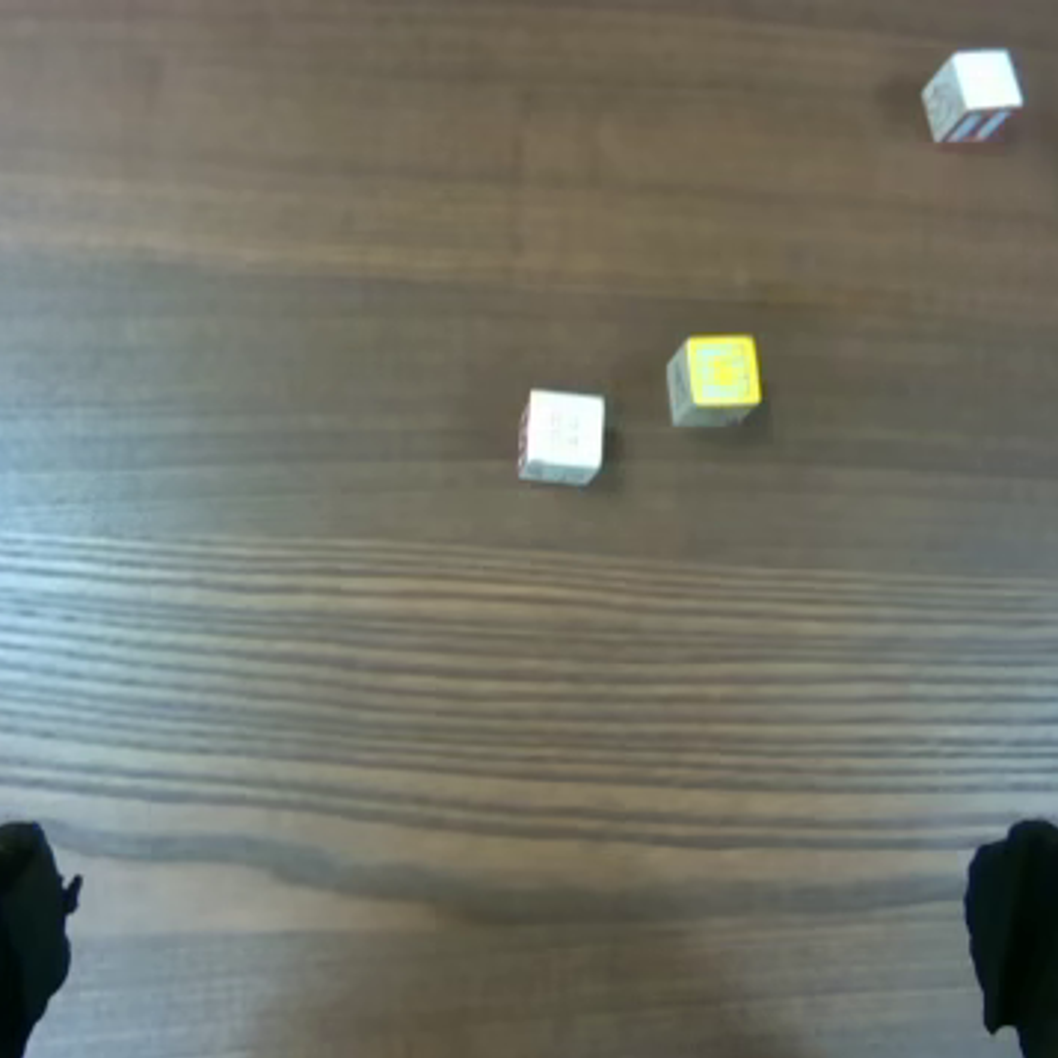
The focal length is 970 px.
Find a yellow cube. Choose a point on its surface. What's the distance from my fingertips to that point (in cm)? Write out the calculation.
Where the fingertips would meet: pixel (525, 877), depth ≈ 9.5 cm
Yellow cube: pixel (712, 368), depth ≈ 40.0 cm
Ahead = object depth - fingertip depth = 40.0 - 9.5 = 30.5 cm
Right of the fingertips ≈ 7.5 cm
Down from the fingertips ≈ -10.3 cm
Straight-line distance = √(ahead² + right² + down²) = √(30.5² + 7.5² + (-10.3)²) = 33.1 cm
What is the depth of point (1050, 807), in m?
0.411
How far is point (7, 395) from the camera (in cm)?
39.0
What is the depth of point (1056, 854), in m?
0.085
